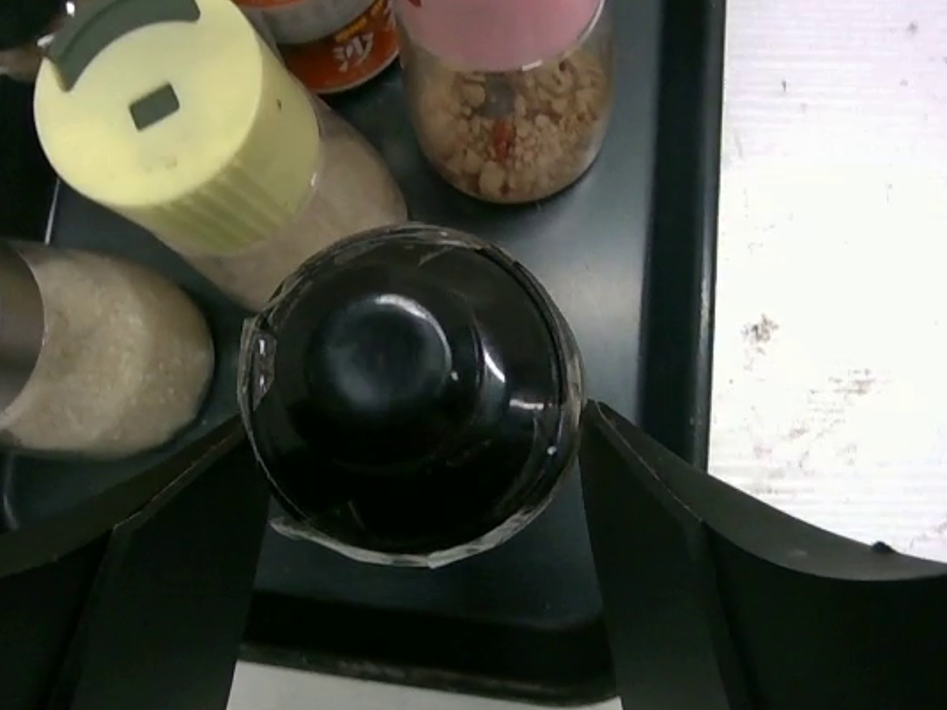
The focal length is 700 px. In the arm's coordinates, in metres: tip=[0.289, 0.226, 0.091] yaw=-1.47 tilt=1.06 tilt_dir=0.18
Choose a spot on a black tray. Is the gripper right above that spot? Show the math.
Black tray: pixel (503, 625)
Spot straight below the gripper: (425, 422)
Gap right in the picture ≈ 0.009 m
Gap up in the picture ≈ -0.057 m
Picture right, in the arm's axes = (cos(yaw), sin(yaw)) = (cos(-1.47), sin(-1.47)) = (0.101, -0.995)
Picture up, in the arm's axes = (-sin(yaw), cos(yaw)) = (0.995, 0.101)
Move = gap right × picture right + gap up × picture up = 0.009 × (0.101, -0.995) + (-0.057) × (0.995, 0.101) = (-0.056, -0.015) m
Goal = tip + move = (0.289, 0.226) + (-0.056, -0.015) = (0.233, 0.211) m
Distance to move = √((-0.056)² + (-0.015)²) = 0.058 m
Lined up (within 0.02 m)? 0.058 ≥ 0.02, so no
